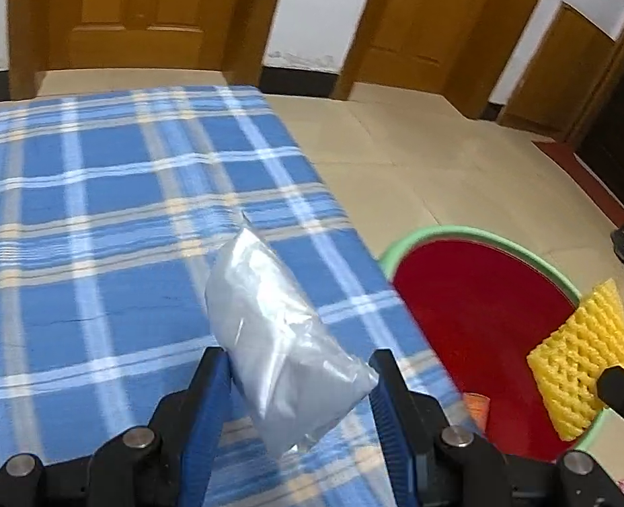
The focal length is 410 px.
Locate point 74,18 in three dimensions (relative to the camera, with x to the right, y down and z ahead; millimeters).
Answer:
(-919, -916, 1222)

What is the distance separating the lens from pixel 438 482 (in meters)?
0.07

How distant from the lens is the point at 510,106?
2.18m

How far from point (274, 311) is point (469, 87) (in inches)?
93.05

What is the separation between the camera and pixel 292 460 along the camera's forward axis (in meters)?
0.18

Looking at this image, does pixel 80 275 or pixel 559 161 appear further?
pixel 559 161

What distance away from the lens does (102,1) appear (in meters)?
1.22

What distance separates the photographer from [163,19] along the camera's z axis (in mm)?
1391

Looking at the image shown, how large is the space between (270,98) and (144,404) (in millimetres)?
1584

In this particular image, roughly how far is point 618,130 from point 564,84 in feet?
1.72

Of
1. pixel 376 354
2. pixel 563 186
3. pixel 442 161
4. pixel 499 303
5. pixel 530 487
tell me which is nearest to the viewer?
pixel 530 487

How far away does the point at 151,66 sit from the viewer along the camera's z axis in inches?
59.39

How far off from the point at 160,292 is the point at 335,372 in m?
0.14

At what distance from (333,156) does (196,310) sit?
4.172ft

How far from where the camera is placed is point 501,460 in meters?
0.07

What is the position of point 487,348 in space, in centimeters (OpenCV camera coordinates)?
(21.1, 11.4, 45.7)

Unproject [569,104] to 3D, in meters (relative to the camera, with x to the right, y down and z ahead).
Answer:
(1.770, -1.020, 2.312)

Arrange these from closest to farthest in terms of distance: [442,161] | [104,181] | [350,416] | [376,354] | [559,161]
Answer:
[376,354] → [350,416] → [104,181] → [442,161] → [559,161]

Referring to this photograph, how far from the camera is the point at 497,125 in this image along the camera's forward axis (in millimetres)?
2237

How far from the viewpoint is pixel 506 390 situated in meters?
0.44

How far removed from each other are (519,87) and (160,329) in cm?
249.8

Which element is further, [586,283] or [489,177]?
[489,177]

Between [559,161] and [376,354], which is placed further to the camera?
[559,161]
